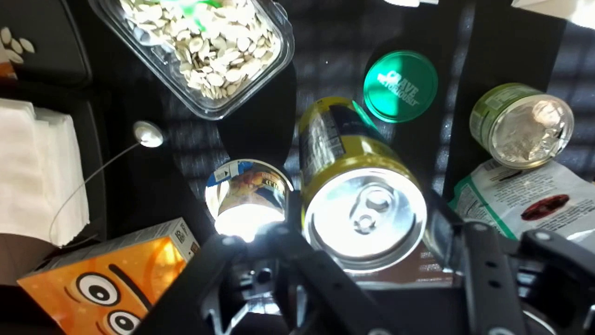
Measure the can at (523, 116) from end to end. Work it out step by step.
True size ~ 8.6 cm
Edges: (504, 165), (535, 89)
Size in pixels = sqrt((535 - 504)**2 + (165 - 89)**2) = 82 px
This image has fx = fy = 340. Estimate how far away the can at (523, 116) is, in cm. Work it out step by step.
Depth = focal length * true size / size in pixels = 340 * 8.6 / 82 = 35.7 cm
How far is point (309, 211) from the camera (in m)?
0.14
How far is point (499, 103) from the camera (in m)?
0.37
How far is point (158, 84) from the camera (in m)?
0.43
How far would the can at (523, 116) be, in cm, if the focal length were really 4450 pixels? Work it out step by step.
Depth = focal length * true size / size in pixels = 4450 * 8.6 / 82 = 466.7 cm
